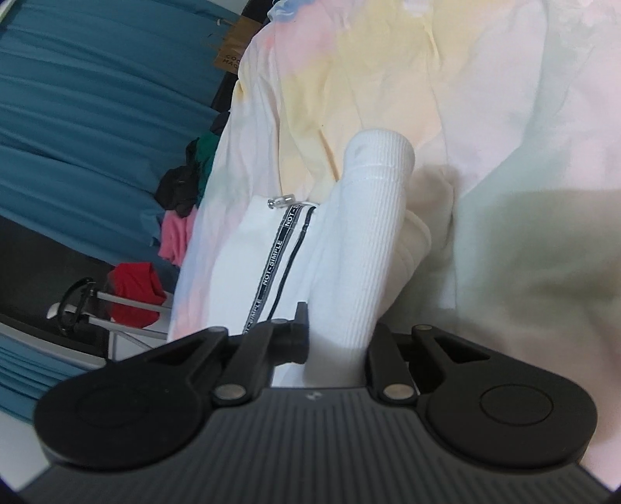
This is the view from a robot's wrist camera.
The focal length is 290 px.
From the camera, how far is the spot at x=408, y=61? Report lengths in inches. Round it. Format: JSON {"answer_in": 7}
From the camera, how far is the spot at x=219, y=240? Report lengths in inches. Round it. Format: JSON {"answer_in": 15}
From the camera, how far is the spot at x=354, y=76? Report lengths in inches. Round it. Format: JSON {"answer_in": 9}
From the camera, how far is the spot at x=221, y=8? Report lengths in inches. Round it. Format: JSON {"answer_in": 52}
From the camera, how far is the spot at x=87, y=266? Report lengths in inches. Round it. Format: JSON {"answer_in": 52}
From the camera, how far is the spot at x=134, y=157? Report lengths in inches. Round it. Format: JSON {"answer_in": 52}
